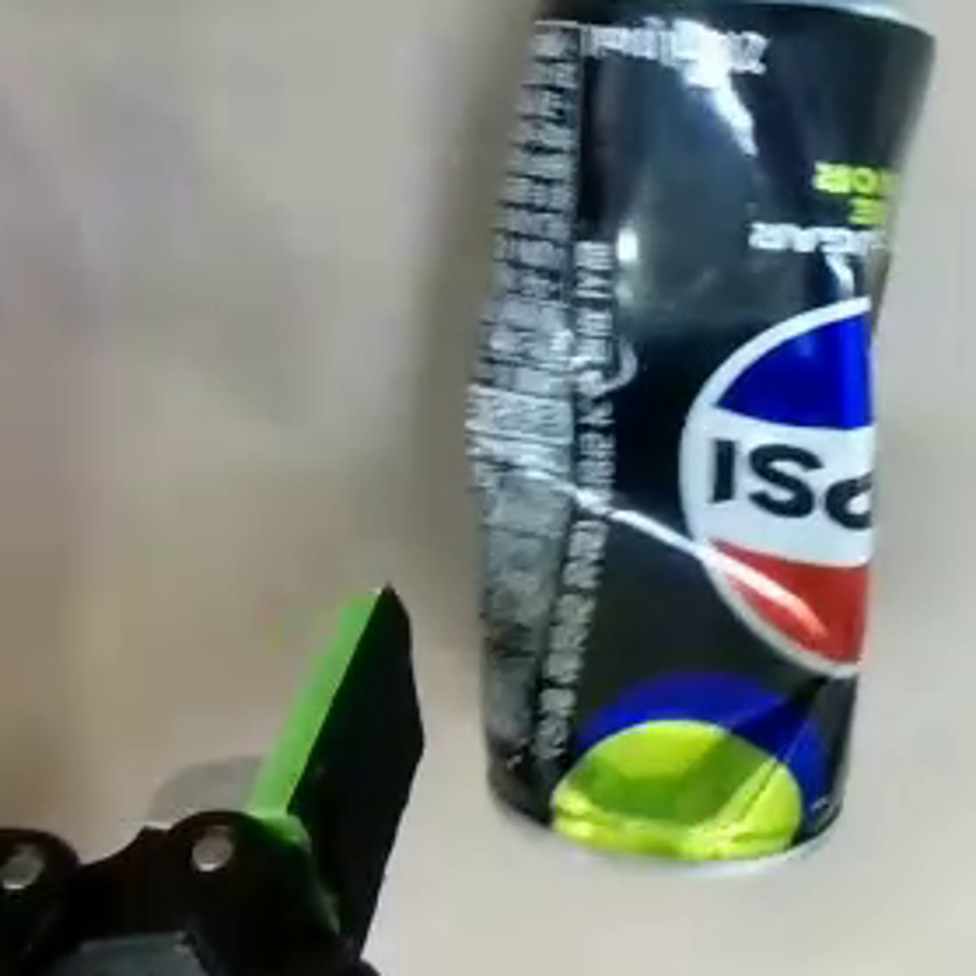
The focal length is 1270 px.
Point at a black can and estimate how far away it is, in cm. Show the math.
Position in the image: (669, 421)
Opposite edges: (476, 378), (872, 423)
Size in pixels = sqrt((872 - 476)^2 + (423 - 378)^2) = 399 px
True size ≈ 5.1 cm
Depth = focal length * true size / size in pixels = 1270 * 5.1 / 399 = 16.2 cm
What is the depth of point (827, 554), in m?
0.150
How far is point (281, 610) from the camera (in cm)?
18.3
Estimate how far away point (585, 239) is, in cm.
14.8
